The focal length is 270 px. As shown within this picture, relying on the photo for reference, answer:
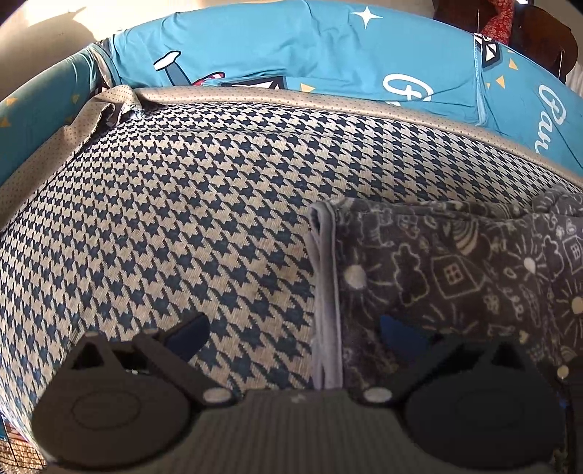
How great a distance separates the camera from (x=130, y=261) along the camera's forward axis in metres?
0.20

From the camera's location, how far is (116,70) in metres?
0.35

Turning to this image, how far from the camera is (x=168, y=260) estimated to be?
200mm

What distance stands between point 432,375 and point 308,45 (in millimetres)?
420

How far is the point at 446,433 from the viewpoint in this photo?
0.138ft

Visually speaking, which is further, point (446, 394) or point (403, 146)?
point (403, 146)

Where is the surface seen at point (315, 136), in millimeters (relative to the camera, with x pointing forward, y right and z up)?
(293, 20, 130)

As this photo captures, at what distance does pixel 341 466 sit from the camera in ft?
0.13

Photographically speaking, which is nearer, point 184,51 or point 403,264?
point 403,264

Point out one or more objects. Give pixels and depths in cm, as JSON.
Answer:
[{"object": "houndstooth cover", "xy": [182, 218], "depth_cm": 22.8}]

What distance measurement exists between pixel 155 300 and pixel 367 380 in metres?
0.15

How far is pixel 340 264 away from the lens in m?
0.16

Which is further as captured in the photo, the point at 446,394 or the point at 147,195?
the point at 147,195

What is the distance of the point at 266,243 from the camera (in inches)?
8.40

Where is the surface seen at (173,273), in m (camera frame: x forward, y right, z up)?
(0.193, -0.096, -0.019)

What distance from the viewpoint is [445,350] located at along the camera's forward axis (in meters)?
0.08

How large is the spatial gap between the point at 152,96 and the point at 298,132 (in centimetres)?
27.6

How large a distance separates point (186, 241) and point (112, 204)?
0.370 feet
